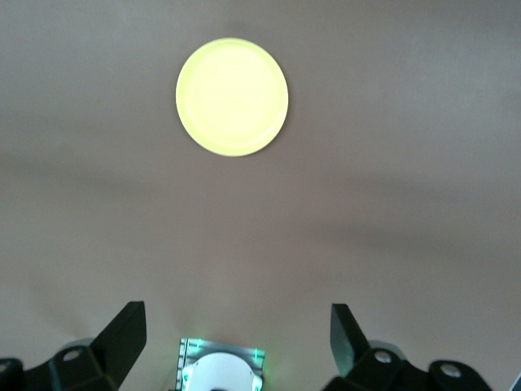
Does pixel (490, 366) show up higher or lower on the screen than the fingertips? Lower.
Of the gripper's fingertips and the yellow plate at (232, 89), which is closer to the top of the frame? The yellow plate at (232, 89).
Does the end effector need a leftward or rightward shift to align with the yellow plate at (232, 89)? Left.
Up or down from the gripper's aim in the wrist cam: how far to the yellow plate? 196 mm up.
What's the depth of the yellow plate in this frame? Around 527 mm.
